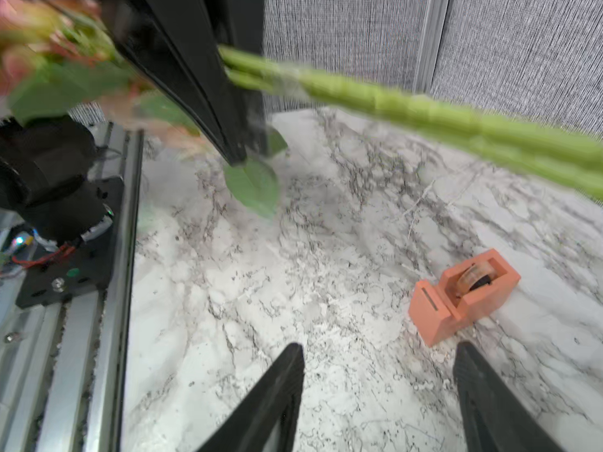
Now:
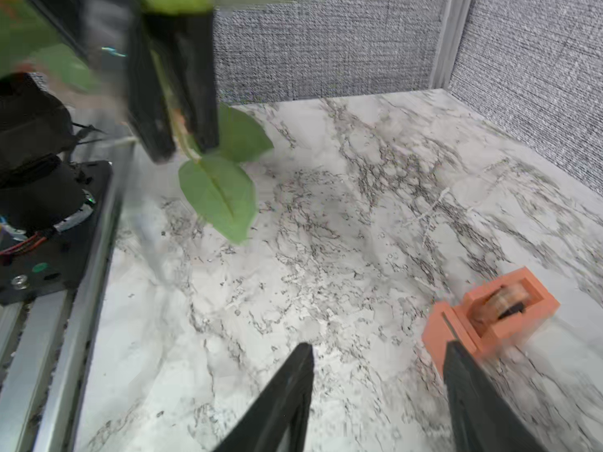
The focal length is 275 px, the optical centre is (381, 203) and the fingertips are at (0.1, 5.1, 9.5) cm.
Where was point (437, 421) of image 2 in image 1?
[422, 377]
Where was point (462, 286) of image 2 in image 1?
[442, 269]
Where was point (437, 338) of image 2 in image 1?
[421, 312]
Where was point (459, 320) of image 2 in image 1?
[438, 294]
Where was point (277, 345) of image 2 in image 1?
[285, 325]
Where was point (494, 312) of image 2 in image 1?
[466, 285]
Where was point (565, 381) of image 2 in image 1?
[529, 341]
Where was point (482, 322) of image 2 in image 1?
[458, 297]
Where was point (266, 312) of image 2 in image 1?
[274, 300]
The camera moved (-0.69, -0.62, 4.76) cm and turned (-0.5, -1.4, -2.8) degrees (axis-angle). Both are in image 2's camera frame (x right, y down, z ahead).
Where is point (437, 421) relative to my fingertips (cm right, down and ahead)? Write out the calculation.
Match in image 1: (422, 377)
Lens distortion: small
Corrected for the turn = (422, 377) rotated by (0.5, 1.4, 2.8) degrees = (420, 376)
Parallax in y = 376 - 421 = -45 px
Pixels from centre = 376 - 203 = 173 px
Depth = (focal length × move down - pixels from centre × move ahead) / parallax = (275 × (-0.62) - 173 × 4.76) / (-45) = (-170.5 - 823.48) / (-45) = -993.98 / (-45) = 22.1 cm
Right of the camera ≈ 4.5 cm
Down from the camera ≈ 16.3 cm
From the fingertips = (right, down, depth) - fingertips = (4.5, 16.3, 22.1) - (0.1, 5.1, 9.5) = (4.4, 11.2, 12.6) cm
Between the fingers? no
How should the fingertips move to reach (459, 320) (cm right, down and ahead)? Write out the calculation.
Match in image 1: (438, 294)
Lens distortion: small
Corrected for the turn = (438, 294) rotated by (0.5, 1.4, 2.8) degrees = (440, 295)
Parallax in y = 295 - 320 = -25 px
Pixels from centre = 295 - 203 = 92 px
Depth = (focal length × move down - pixels from centre × move ahead) / parallax = (275 × (-0.62) - 92 × 4.76) / (-25) = (-170.5 - 437.92) / (-25) = -608.42 / (-25) = 24.3 cm
Right of the camera ≈ 6.9 cm
Down from the camera ≈ 9.6 cm
From the fingertips = (right, down, depth) - fingertips = (6.9, 9.6, 24.3) - (0.1, 5.1, 9.5) = (6.8, 4.5, 14.8) cm
Between the fingers? no
